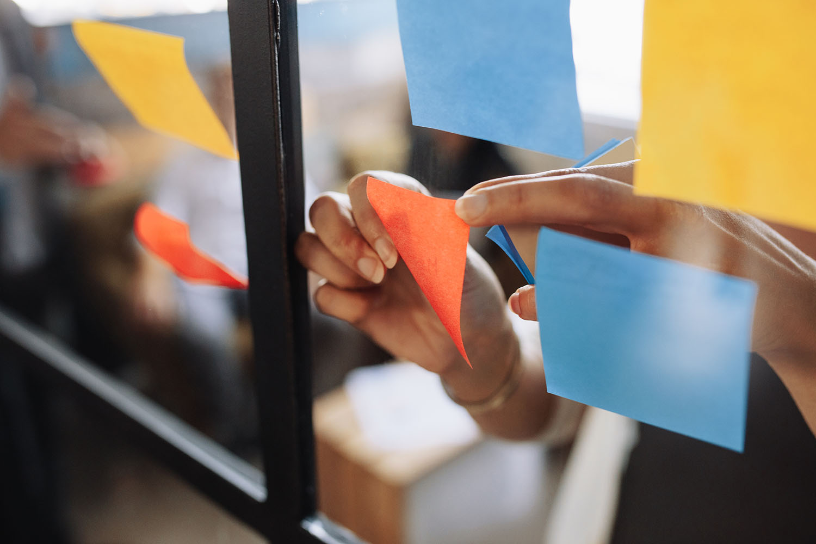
Can you tell me which is farther away, the yellow sticky note at (153, 82) or the orange sticky note at (427, 246)?
The yellow sticky note.

Can you estimate how long the orange sticky note at (427, 246) is?
About 71 millimeters.

Can u tell how long the yellow sticky note at (153, 82) is
About 97 millimeters.

